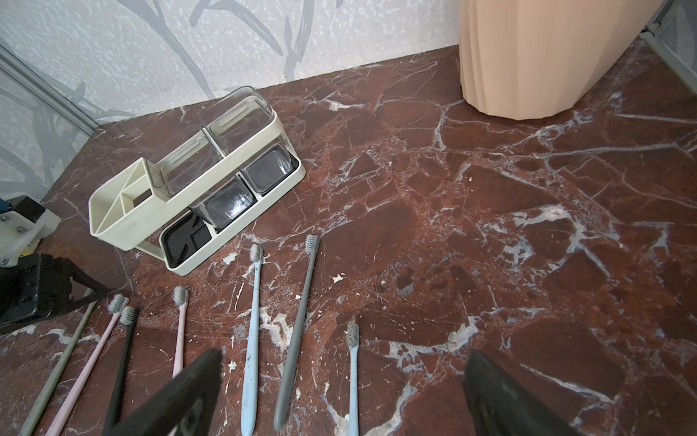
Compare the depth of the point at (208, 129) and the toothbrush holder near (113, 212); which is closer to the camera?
toothbrush holder near (113, 212)
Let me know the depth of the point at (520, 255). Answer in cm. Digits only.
24.5
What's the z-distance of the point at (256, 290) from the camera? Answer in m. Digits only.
0.295
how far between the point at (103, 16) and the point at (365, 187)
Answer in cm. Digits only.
59.4
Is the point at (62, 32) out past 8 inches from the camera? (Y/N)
Y
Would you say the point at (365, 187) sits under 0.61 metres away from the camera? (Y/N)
Y
